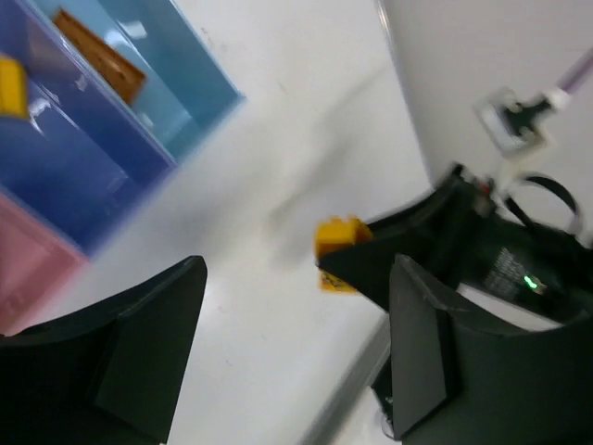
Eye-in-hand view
1. So how far away from us is the surface at 84,185 in this picture? Give it in mm. Answer in JSON.
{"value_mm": 252}
2. Which lies at a shorter distance from the camera: the surface at 321,191 or the surface at 249,78? Answer in JSON.
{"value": "surface at 249,78"}
3. Is the surface at 570,48 more remote from the camera than the surface at 425,375? Answer in JSON.
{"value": true}
4. i need the depth for the surface at 283,154
Give it in mm. Answer in JSON.
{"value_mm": 384}
5. Estimate how far from the lens the surface at 280,72 is. Give it in mm. Answer in JSON.
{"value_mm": 381}
6. What is the true 3D distance from the surface at 84,185 to the surface at 280,72? Give it in mm. Answer in JSON.
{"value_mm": 226}
7. The surface at 425,375 to the surface at 283,154, how far? Give it in mm. Answer in JSON.
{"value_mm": 321}
